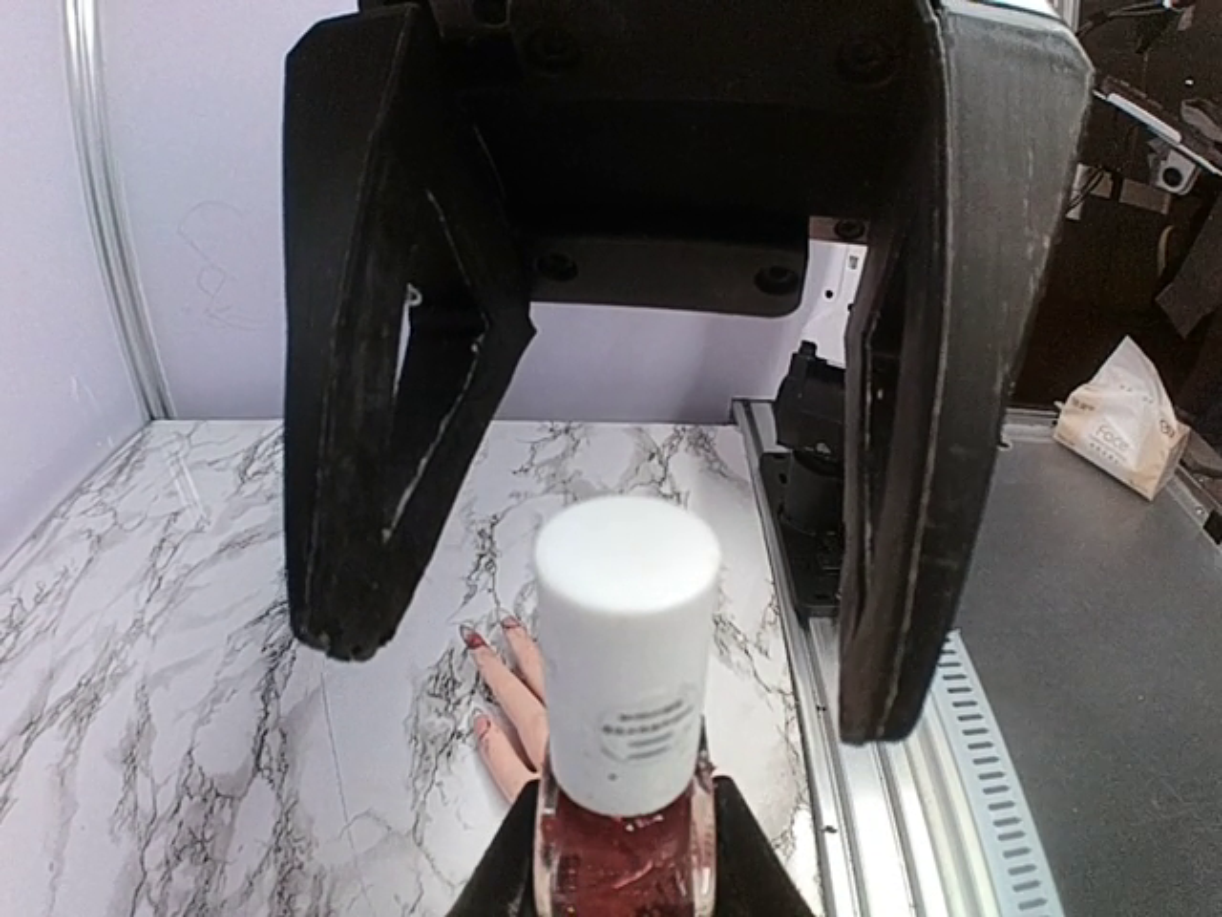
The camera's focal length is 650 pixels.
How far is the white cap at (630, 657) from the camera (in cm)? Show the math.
Physical size ≈ 1.3 cm
Edges: (545, 657), (707, 657)
Size in the image = 707 - 545 = 162 px
Distance from the camera = focal length × physical size / size in the image = 650 × 1.3 / 162 = 5.2 cm
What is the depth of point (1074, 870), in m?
0.243
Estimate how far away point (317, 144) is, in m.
0.063
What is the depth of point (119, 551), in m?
0.451
